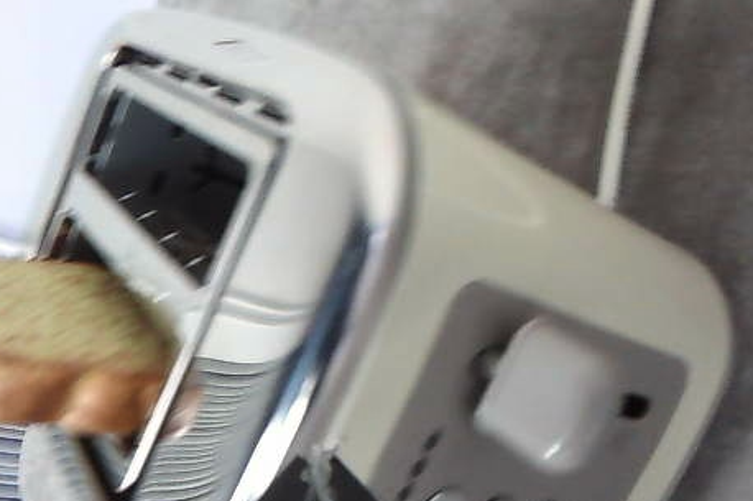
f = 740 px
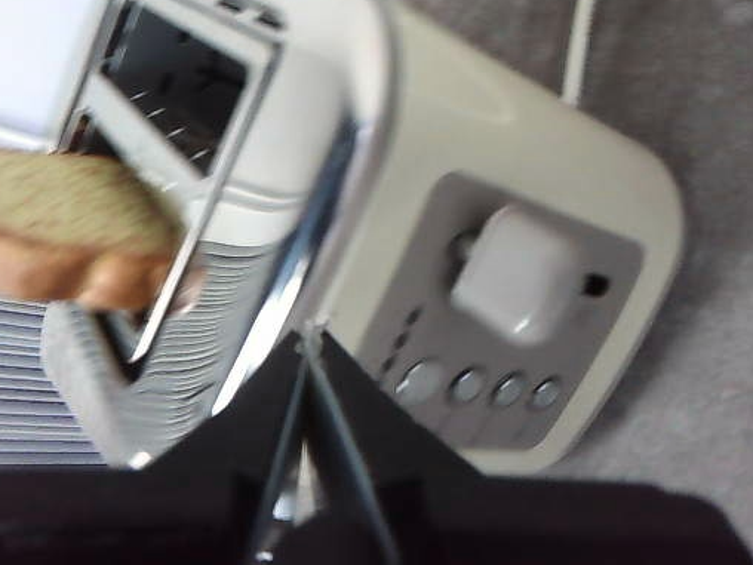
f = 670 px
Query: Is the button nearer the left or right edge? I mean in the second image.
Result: Right
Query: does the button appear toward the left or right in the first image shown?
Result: Right
